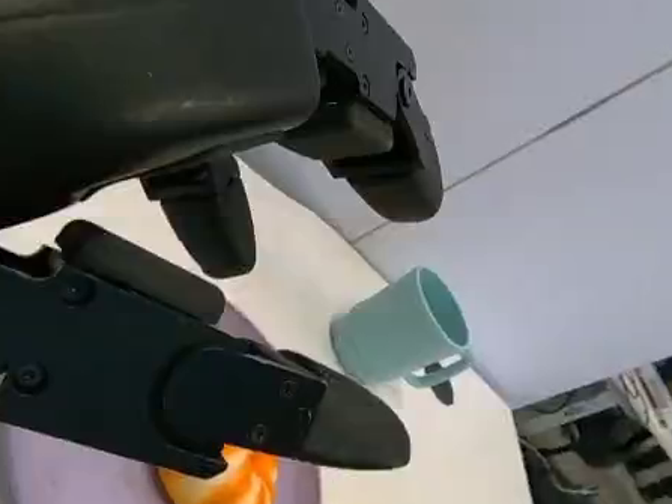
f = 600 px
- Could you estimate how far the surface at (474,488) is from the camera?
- The camera is 61.3 centimeters from the surface at (474,488).
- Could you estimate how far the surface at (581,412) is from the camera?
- The camera is 166.0 centimeters from the surface at (581,412).
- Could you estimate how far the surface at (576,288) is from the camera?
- The camera is 68.0 centimeters from the surface at (576,288).
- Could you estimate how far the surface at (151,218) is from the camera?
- The camera is 42.2 centimeters from the surface at (151,218).
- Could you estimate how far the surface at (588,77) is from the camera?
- The camera is 51.6 centimeters from the surface at (588,77).
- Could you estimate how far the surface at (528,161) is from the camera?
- The camera is 57.6 centimeters from the surface at (528,161).
